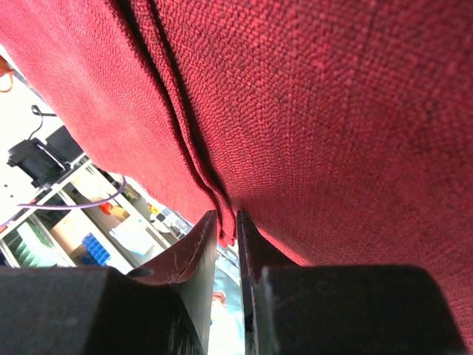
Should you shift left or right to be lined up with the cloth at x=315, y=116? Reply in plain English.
The cloth at x=315, y=116 lies to the gripper's right.

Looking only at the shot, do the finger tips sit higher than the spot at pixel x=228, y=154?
No.

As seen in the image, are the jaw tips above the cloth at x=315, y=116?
No.

